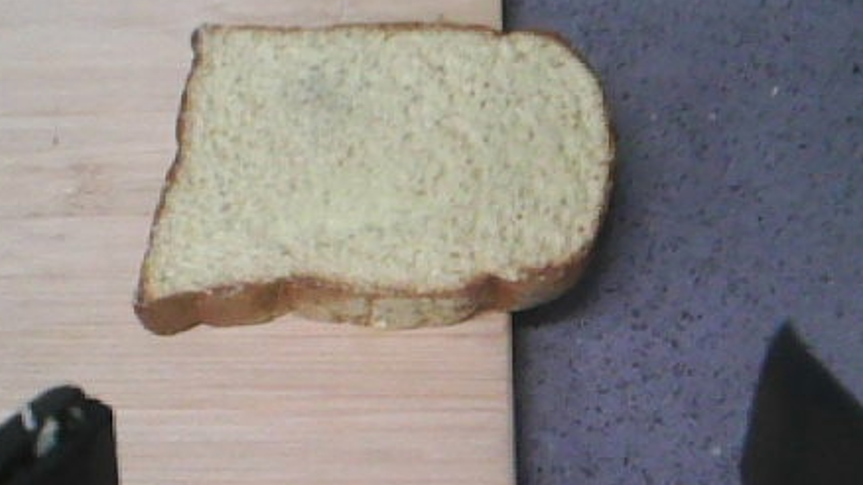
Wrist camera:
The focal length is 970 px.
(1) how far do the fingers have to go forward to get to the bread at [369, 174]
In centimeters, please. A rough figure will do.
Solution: ~19 centimeters
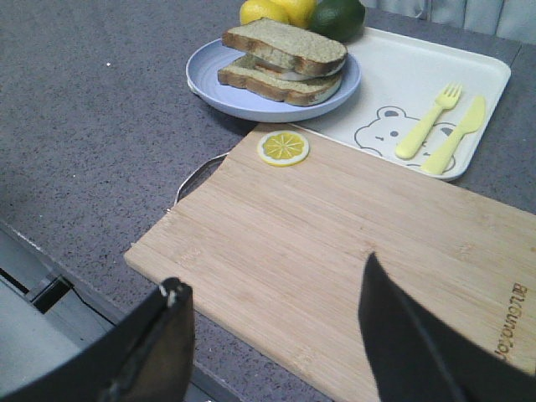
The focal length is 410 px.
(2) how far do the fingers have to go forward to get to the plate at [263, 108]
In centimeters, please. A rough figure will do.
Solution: ~42 centimeters
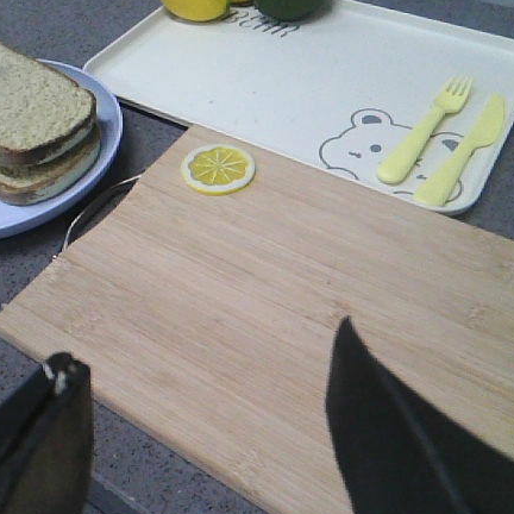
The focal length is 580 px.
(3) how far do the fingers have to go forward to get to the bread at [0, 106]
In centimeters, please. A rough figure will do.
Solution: ~37 centimeters
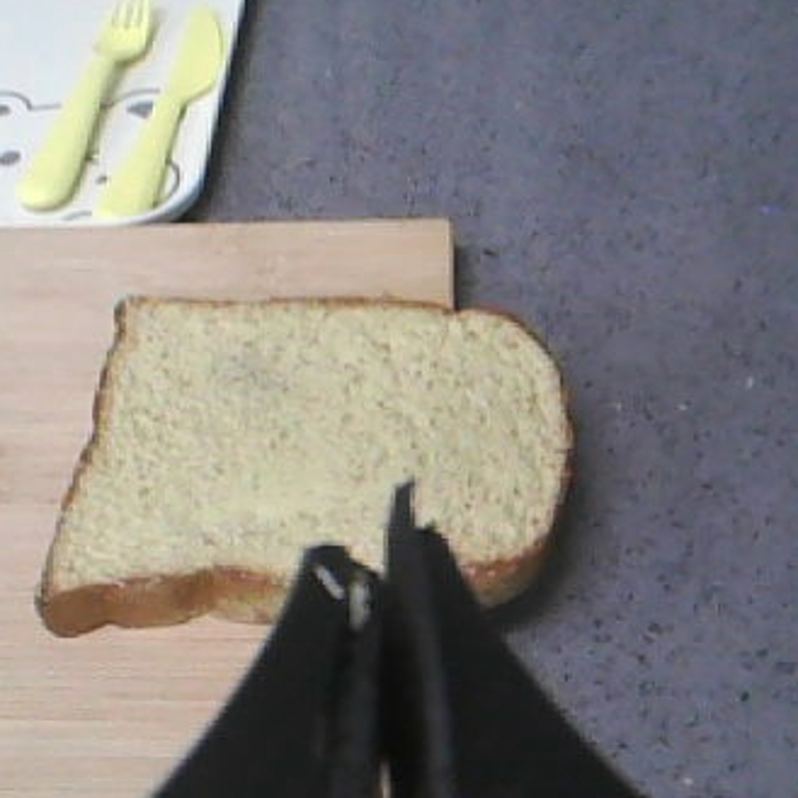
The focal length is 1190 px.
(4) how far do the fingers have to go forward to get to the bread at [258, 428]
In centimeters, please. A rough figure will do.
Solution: ~22 centimeters
